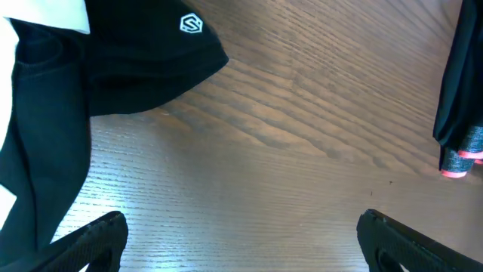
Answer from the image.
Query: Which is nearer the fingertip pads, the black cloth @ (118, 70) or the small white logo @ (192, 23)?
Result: black cloth
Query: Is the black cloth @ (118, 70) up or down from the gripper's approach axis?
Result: up
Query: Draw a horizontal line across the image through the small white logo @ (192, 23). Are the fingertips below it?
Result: yes
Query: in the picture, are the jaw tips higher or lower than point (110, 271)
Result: higher
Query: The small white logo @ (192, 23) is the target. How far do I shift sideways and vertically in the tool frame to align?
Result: left by 40 mm / up by 68 mm
